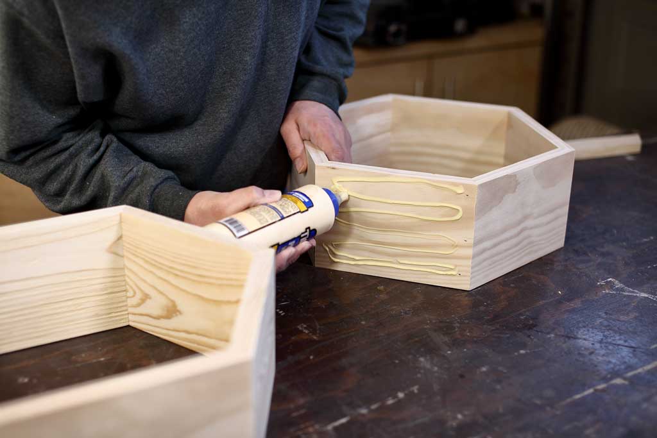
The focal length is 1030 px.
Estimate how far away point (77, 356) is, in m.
1.207
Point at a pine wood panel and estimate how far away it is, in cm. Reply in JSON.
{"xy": [403, 224], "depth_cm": 133.6}
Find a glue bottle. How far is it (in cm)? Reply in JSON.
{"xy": [284, 218], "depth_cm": 124.3}
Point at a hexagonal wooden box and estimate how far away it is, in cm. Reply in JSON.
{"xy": [443, 192], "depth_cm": 129.7}
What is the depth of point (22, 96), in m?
1.235
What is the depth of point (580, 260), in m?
1.409
